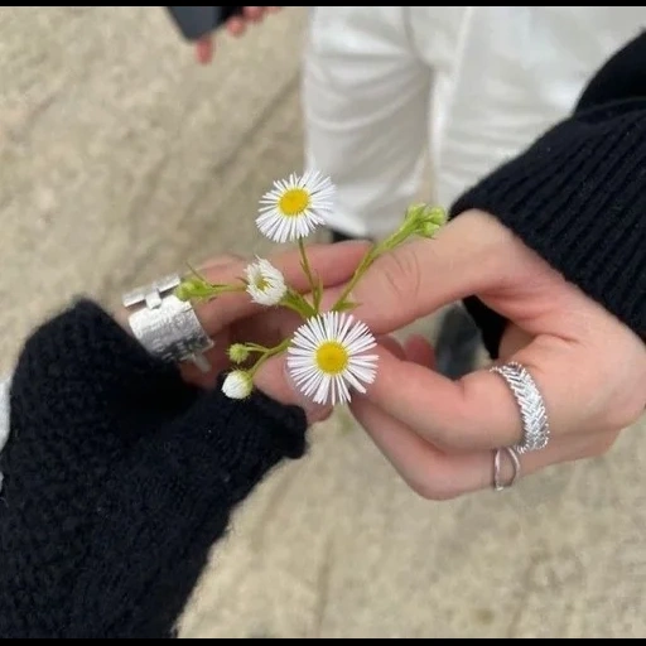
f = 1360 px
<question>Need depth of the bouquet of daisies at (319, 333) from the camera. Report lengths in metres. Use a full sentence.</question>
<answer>From the lens, the bouquet of daisies at (319, 333) is about 0.256 metres away.</answer>
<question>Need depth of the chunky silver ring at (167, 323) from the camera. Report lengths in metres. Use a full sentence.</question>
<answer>From the lens, the chunky silver ring at (167, 323) is about 0.294 metres away.</answer>
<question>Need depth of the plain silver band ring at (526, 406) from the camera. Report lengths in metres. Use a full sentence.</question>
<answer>From the lens, the plain silver band ring at (526, 406) is about 0.283 metres away.</answer>
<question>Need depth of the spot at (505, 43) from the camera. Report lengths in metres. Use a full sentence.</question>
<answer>From the lens, the spot at (505, 43) is about 0.348 metres away.</answer>
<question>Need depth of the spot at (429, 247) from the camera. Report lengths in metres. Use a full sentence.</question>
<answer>From the lens, the spot at (429, 247) is about 0.288 metres away.</answer>
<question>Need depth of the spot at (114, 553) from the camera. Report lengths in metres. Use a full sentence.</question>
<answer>From the lens, the spot at (114, 553) is about 0.285 metres away.</answer>
